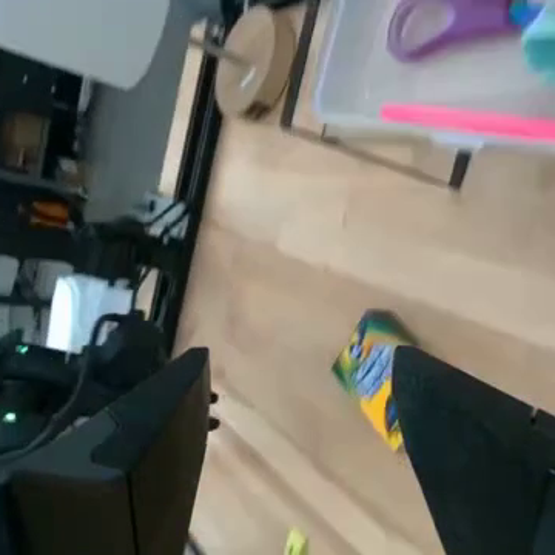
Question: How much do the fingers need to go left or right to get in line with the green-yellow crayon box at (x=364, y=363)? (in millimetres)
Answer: Right: 87 mm.

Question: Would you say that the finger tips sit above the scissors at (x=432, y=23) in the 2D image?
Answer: No.

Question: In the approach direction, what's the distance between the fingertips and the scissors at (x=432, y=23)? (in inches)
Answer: 7.1 in.

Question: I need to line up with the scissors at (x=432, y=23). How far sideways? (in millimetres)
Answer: Right: 79 mm.

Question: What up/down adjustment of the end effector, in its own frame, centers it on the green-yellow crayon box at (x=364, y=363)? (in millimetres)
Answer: Down: 162 mm.

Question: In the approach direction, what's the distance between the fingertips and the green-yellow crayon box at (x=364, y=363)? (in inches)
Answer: 11.1 in.

